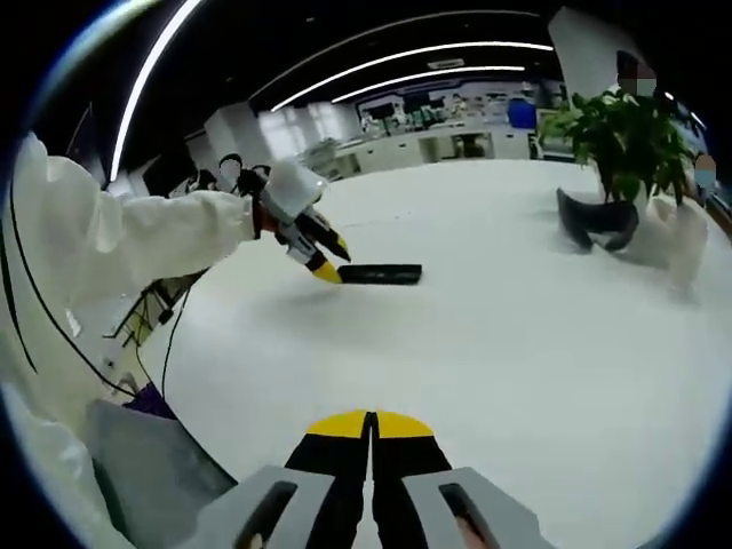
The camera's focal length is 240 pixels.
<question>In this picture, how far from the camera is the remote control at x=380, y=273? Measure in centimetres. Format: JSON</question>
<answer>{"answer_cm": 37.7}</answer>
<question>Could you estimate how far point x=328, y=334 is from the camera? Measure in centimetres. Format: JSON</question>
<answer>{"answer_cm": 32.7}</answer>
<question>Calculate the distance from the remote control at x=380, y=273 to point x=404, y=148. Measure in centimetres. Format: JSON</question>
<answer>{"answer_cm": 238.2}</answer>
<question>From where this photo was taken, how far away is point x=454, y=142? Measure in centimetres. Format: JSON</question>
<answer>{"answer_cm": 235.4}</answer>
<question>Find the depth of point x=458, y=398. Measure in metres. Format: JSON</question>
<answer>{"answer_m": 0.206}</answer>
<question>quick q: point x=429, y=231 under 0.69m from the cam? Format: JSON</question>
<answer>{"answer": true}</answer>
